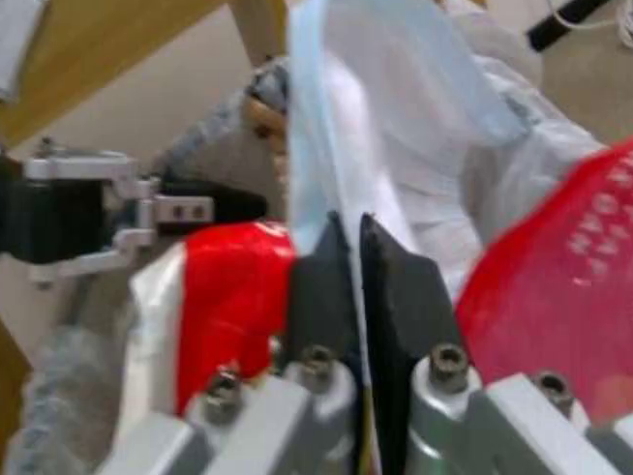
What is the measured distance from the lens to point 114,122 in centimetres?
89.5

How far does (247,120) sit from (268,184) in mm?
28

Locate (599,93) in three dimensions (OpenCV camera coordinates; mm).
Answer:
(524, -200, 872)

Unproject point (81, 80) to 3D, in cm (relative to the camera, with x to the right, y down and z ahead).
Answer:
(-20.9, -10.4, 41.8)

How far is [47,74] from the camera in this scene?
409mm

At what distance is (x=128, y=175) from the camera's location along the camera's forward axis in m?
0.194

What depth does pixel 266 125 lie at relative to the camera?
211mm

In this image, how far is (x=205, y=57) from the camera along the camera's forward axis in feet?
2.946

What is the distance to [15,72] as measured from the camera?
175 mm

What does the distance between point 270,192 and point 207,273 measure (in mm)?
67

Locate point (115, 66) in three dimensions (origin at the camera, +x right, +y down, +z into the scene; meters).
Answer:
(-0.180, -0.115, 0.422)

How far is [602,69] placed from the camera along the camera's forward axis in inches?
36.69

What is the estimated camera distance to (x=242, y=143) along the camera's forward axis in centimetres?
21.8

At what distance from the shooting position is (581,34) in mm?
1089
